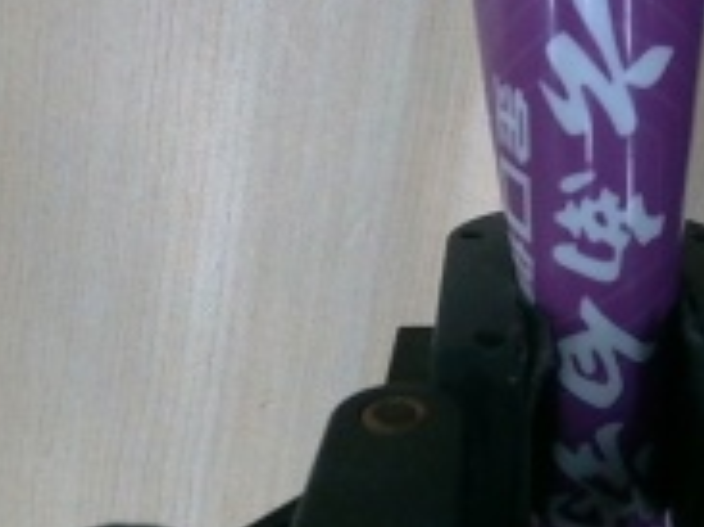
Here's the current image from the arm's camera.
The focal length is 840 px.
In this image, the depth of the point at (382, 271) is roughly 17.0 centimeters.
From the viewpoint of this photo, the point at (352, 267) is 17.0 centimeters away.
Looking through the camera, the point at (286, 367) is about 17.8 centimeters away.
